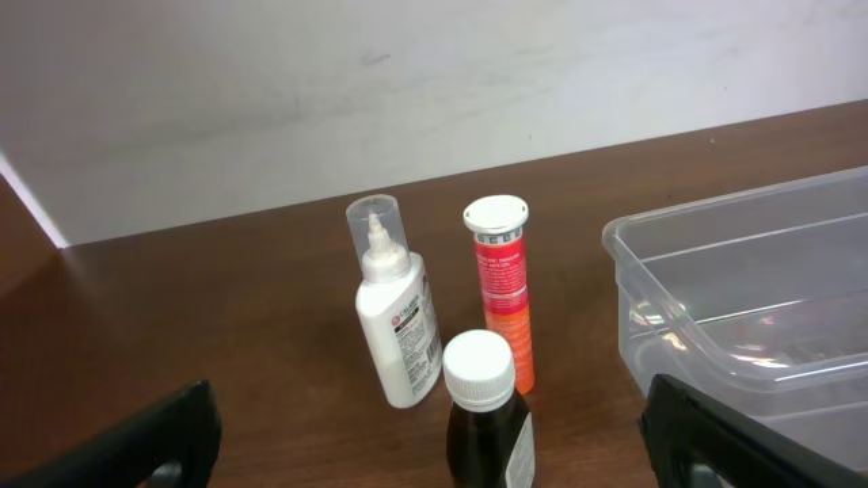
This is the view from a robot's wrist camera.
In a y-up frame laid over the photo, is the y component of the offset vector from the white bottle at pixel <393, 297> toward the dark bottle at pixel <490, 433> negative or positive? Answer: negative
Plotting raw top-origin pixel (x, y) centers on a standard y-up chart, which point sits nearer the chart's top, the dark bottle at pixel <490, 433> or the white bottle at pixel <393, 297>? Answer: the dark bottle
